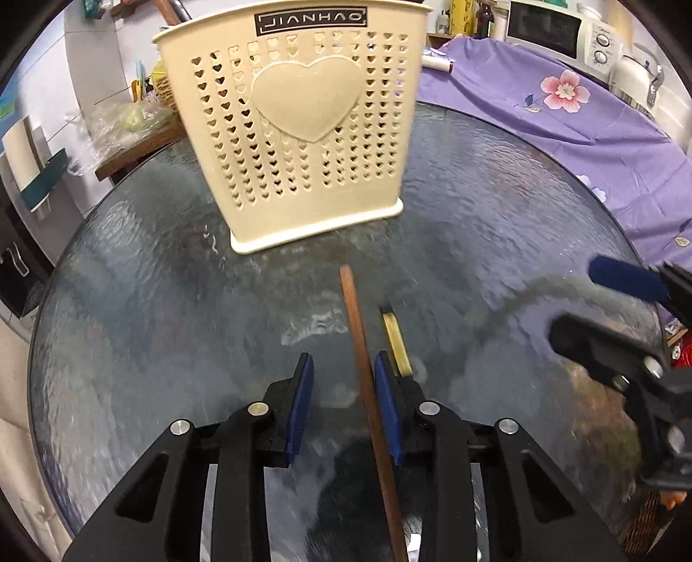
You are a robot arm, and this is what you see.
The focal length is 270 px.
> What is the distance between the camera and the raised heart at pixel (303, 130)? (Unit: centimeters) A rough figure will do. Digits only.
12
> What is the distance between the camera and point (367, 245)? (Unit: centimeters) A rough figure will do. Digits only.
18
> What is the distance between the camera and the long reddish-brown wooden chopstick at pixel (359, 346)? (Unit: centimeters) A rough figure will do. Digits only.
14
> What is the distance between the camera and point (314, 124)? (Unit: centimeters) A rough figure will do. Digits only.
12
> What is the distance between the camera and point (315, 70)? (Unit: centimeters) A rough figure will do. Digits only.
9
> What is the distance between the camera and point (325, 124)? (Unit: centimeters) A rough figure will do. Digits only.
12
> what depth is point (471, 377) at
(Unit: centimeters) A rough figure will do. Digits only.
12
